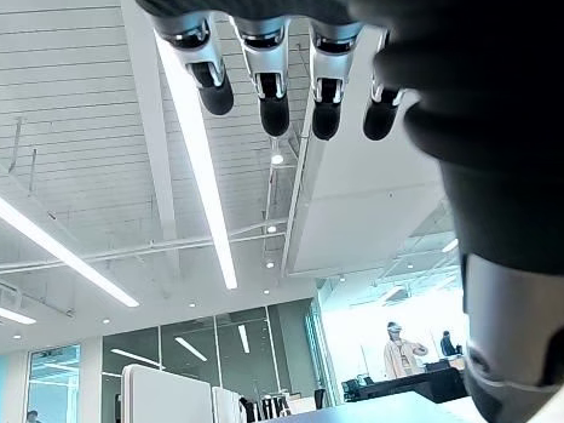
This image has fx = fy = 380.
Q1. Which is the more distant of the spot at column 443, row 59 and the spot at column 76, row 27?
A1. The spot at column 76, row 27

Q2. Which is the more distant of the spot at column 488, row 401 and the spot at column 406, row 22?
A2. The spot at column 488, row 401

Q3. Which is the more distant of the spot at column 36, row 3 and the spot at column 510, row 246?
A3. The spot at column 36, row 3

